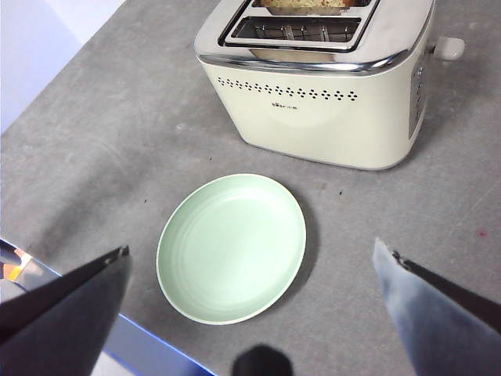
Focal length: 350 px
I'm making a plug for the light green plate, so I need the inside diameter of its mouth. 188mm.
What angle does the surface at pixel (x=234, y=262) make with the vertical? 89 degrees.
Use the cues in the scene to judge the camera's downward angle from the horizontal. 53 degrees.
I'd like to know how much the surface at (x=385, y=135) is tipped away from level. 90 degrees.
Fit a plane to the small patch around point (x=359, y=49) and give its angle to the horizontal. 3 degrees.
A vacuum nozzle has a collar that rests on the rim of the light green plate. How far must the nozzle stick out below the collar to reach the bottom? 21mm.
